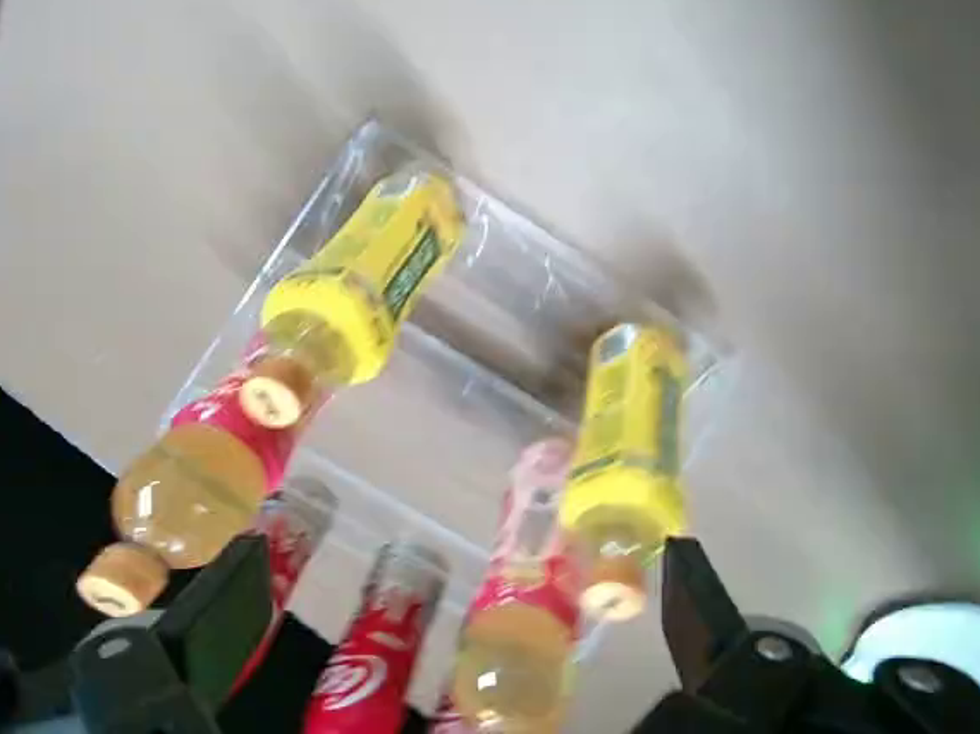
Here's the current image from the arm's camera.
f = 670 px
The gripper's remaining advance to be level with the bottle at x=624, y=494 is 19.3 cm.
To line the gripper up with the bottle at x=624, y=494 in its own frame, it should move 6.8 cm to the right and 6.1 cm down.
